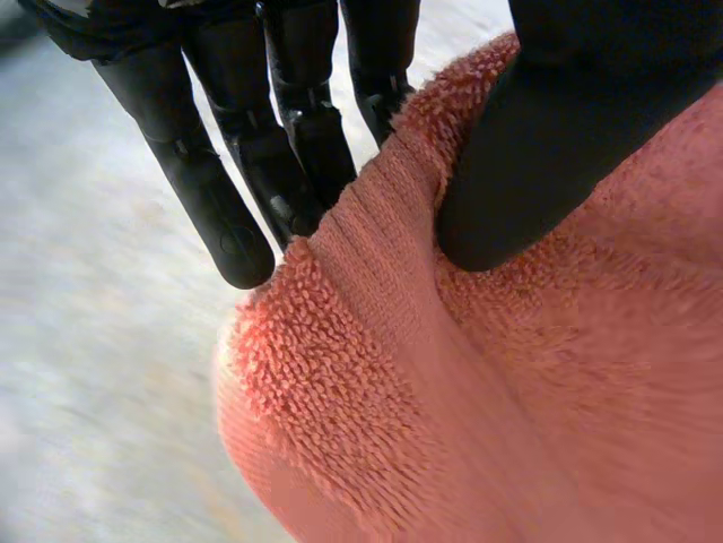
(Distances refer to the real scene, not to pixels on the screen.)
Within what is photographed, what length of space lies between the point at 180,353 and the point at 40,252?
0.320m

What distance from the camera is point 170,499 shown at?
19.73 inches

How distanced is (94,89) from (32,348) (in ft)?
1.713

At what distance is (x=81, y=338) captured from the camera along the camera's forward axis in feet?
2.023

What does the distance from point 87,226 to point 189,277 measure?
22.1 centimetres

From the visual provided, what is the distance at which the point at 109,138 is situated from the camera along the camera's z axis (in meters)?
0.800

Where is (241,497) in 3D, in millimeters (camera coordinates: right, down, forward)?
(-134, 246, 488)

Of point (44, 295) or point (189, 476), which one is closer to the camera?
point (189, 476)

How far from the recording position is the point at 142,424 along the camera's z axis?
0.548 m

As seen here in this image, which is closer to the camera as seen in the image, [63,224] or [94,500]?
[94,500]

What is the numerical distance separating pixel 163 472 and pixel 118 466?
62 millimetres

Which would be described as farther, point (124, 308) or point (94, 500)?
point (124, 308)

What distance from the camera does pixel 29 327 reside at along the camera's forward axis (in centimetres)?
63.8

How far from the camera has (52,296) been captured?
0.656 m

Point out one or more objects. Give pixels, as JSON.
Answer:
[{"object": "orange towel", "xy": [475, 386]}]

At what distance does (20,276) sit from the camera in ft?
2.229

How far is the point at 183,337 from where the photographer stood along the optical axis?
0.597m

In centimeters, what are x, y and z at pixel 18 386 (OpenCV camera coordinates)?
(-47.0, 15.2, 60.1)
